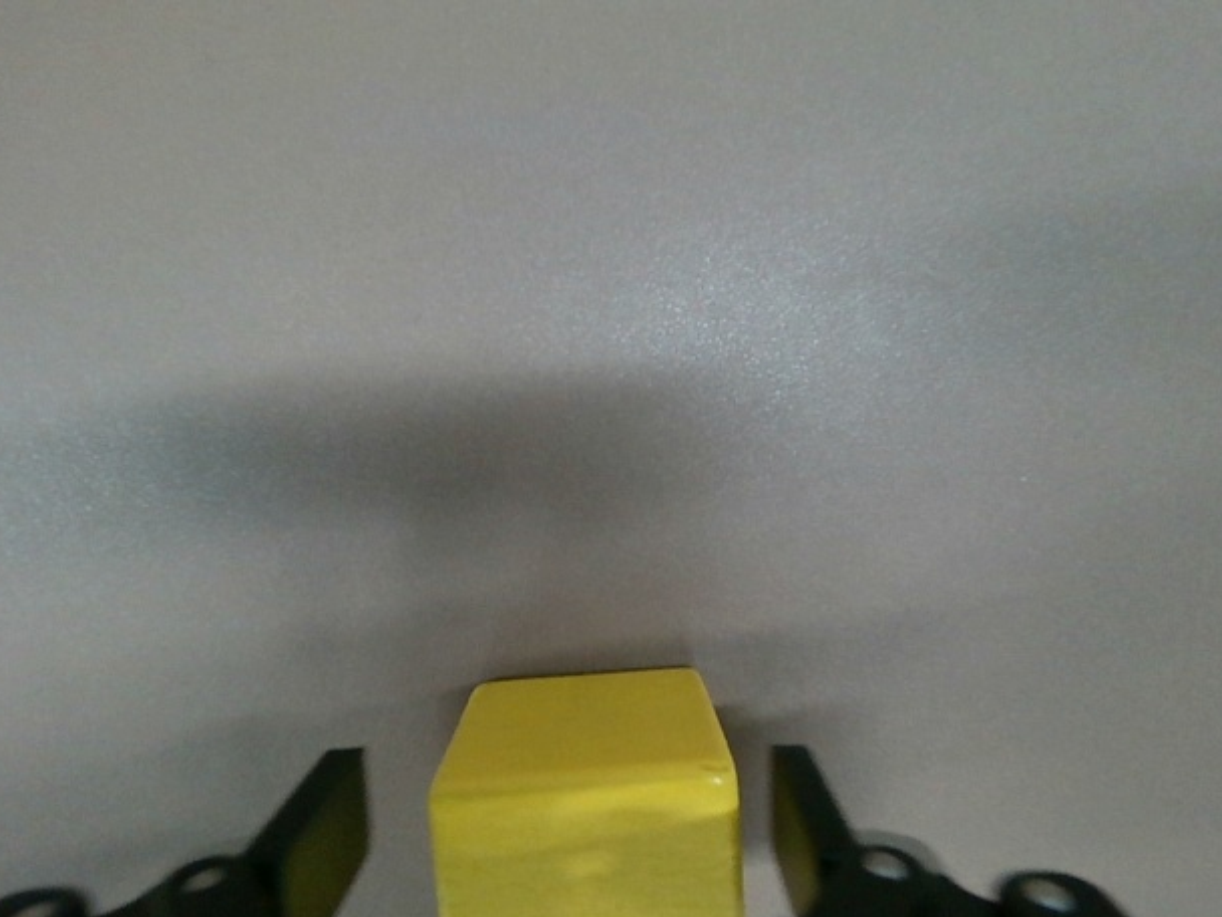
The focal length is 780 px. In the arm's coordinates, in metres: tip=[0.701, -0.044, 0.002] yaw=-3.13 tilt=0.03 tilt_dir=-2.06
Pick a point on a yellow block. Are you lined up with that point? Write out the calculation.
Yellow block: pixel (585, 799)
Spot straight below the gripper: (568, 769)
Error right in the image ≈ 0.004 m
Error up in the image ≈ 0.013 m, after correcting for the viewing angle (in raw pixels, the point is below the landing spot)
Image right, in the arm's axes = (cos(yaw), sin(yaw)) = (cos(-3.13), sin(-3.13)) = (-1.000, -0.012)
Image up, in the arm's axes = (-sin(yaw), cos(yaw)) = (0.012, -1.000)
Move = error right · image right + error up · image up = 0.004 · (-1.000, -0.012) + 0.013 · (0.012, -1.000) = (-0.004, -0.013) m
New position = tip + move = (0.701, -0.044) + (-0.004, -0.013) = (0.697, -0.057) m
Distance to move = √((-0.004)² + (-0.013)²) = 0.014 m
Lined up (within 0.02 m)? 0.014 < 0.02, so yes
